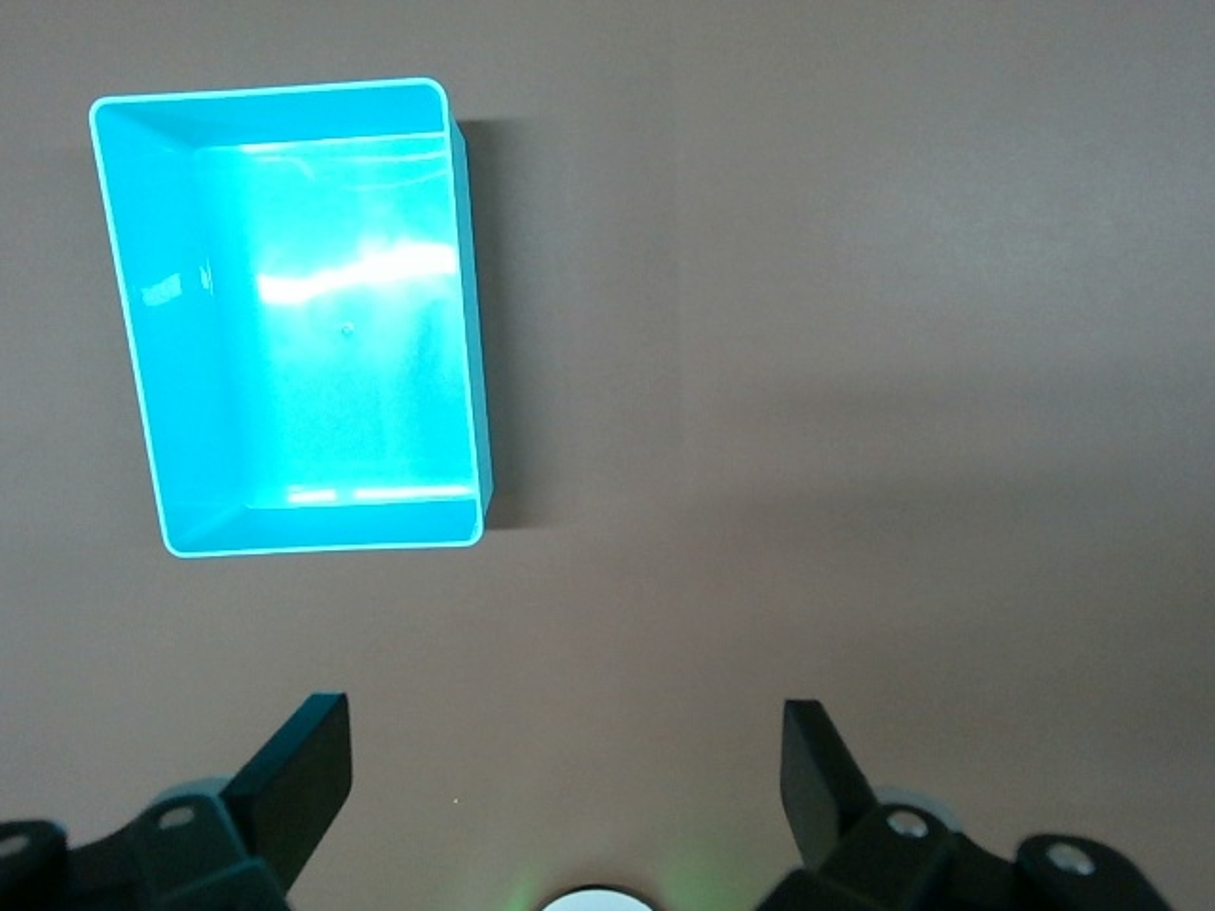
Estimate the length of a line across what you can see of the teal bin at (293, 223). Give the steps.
Actual size: about 32.5 cm
Edge pixels: (274, 90), (311, 550)
Size in pixels = sqrt((311 - 274)^2 + (550 - 90)^2) = 461 px
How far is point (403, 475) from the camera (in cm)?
63.3
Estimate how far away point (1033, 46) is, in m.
0.562
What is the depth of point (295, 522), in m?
0.605
